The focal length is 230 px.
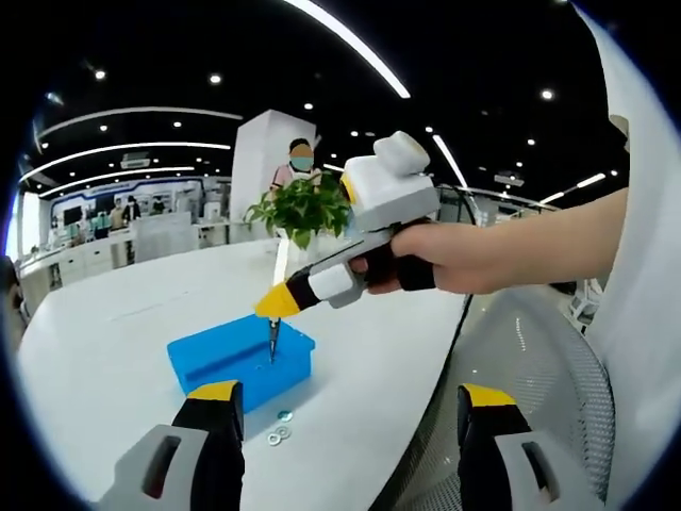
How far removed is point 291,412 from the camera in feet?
0.698

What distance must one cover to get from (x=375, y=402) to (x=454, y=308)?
375 mm

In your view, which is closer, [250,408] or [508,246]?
[508,246]

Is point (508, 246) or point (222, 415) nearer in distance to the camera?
point (222, 415)

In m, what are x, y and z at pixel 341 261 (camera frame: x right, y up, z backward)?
(-0.008, 0.012, -0.163)

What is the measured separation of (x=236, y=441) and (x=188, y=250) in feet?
5.944

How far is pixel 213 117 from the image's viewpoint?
2480 mm

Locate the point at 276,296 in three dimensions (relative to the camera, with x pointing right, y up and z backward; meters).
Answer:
(-0.064, -0.016, -0.180)

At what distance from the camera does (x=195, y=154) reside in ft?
11.272

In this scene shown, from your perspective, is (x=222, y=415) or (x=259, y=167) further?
(x=259, y=167)

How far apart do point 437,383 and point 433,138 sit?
156.23 inches

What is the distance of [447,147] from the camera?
10.884ft

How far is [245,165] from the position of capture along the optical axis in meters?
2.775

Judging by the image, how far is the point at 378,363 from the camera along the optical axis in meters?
0.314

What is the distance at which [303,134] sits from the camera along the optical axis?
2905 mm

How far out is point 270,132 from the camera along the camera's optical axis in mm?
2489

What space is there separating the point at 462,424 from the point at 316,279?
0.442 feet

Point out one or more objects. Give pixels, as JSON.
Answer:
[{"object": "white table", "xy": [108, 352]}]
